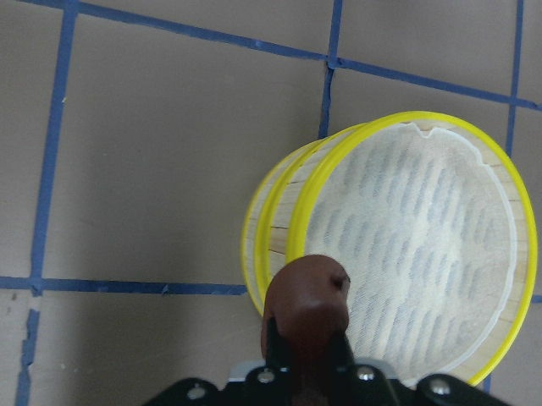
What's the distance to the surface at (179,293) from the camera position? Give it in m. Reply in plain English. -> Estimated at 0.362 meters.
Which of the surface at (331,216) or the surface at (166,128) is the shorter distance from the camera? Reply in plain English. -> The surface at (331,216), I think.
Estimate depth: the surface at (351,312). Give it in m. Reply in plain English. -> 0.312 meters or so.
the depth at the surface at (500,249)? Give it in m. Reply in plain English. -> Approximately 0.343 meters.
